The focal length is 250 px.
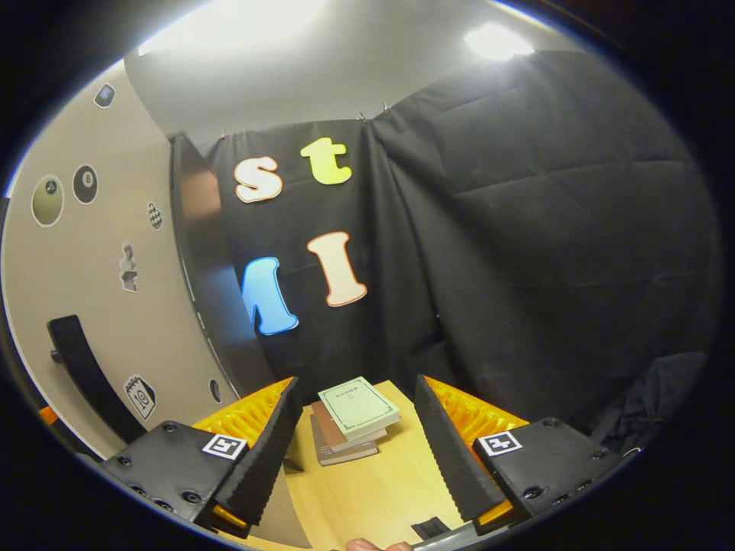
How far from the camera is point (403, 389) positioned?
958 mm

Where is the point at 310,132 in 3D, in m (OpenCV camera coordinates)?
(-0.259, -0.773, 0.945)

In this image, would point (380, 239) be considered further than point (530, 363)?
Yes

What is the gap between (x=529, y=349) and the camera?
62.4cm

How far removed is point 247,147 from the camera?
2.644 feet

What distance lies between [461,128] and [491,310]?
71.7 cm

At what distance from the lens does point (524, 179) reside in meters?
0.559

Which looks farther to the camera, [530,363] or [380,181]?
[380,181]

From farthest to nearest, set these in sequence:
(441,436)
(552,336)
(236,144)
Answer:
(236,144) > (552,336) > (441,436)

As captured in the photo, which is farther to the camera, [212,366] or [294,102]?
[294,102]

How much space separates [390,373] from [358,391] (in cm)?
35.4

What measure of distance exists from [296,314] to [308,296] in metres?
0.086

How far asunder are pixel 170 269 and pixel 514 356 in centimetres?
92.6

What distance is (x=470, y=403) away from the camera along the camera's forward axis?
98 mm

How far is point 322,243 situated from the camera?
36.01 inches

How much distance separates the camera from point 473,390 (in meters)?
0.780

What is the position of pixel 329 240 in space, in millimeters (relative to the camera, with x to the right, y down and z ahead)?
(-146, -153, 923)

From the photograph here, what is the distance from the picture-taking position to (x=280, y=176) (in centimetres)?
88.3

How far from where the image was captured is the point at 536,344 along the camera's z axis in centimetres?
60.6

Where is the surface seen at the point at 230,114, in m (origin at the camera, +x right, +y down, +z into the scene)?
(-0.663, -0.918, 0.808)

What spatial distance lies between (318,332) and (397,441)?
526 mm

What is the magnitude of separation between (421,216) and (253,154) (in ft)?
2.457

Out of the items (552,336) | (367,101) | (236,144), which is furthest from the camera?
(367,101)
